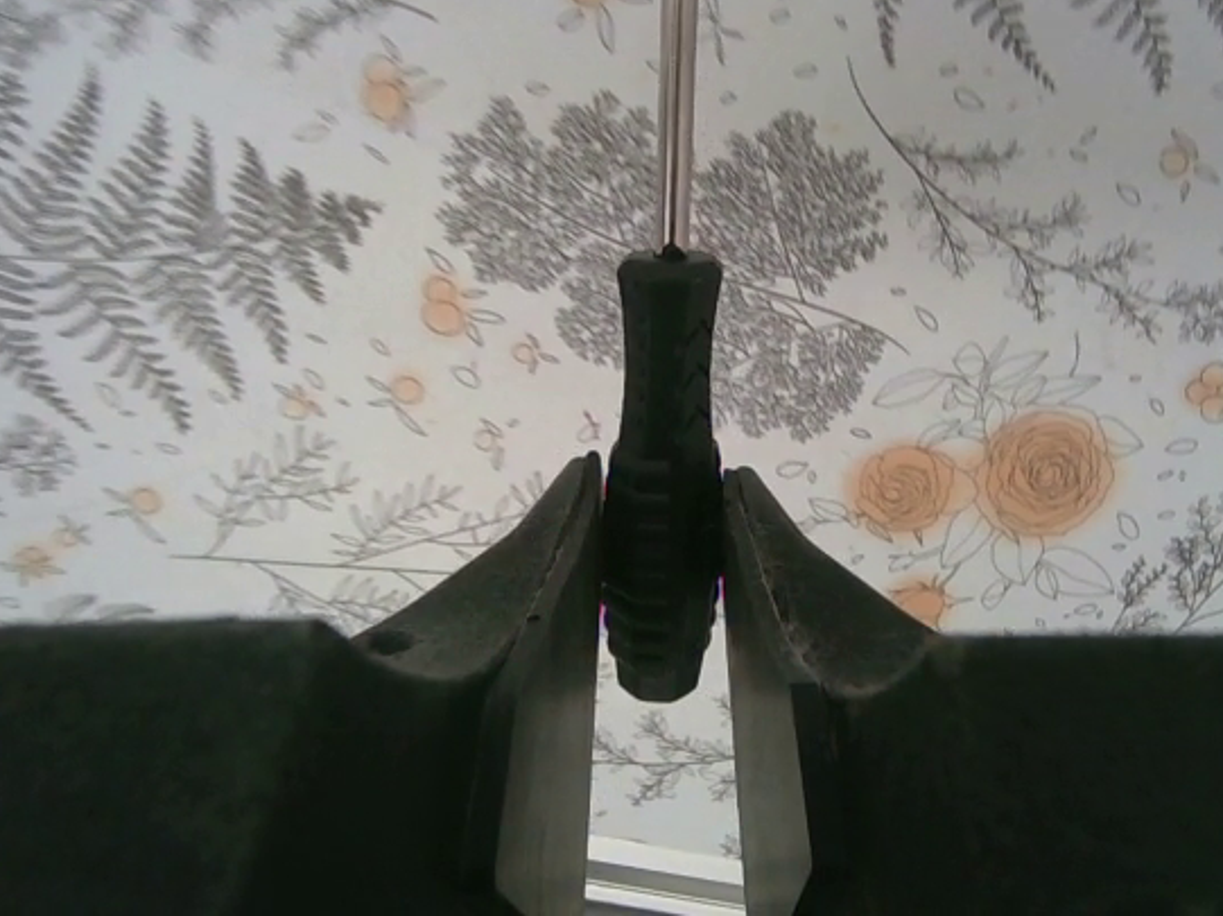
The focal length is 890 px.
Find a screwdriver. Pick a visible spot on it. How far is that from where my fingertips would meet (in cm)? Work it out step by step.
Where the fingertips would meet: pixel (665, 484), depth: about 14.9 cm
Screwdriver: pixel (663, 469), depth: about 13.5 cm
Ahead = object depth - fingertip depth = 13.5 - 14.9 = -1.4 cm
Right of the fingertips: about 0.0 cm
Down from the fingertips: about -0.4 cm
Distance = sqrt(ahead^2 + right^2 + down^2) = sqrt((-1.4)^2 + 0.0^2 + (-0.4)^2) = 1.5 cm
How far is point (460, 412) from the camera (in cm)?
25.6
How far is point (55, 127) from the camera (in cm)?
23.9
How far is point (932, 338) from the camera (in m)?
0.25
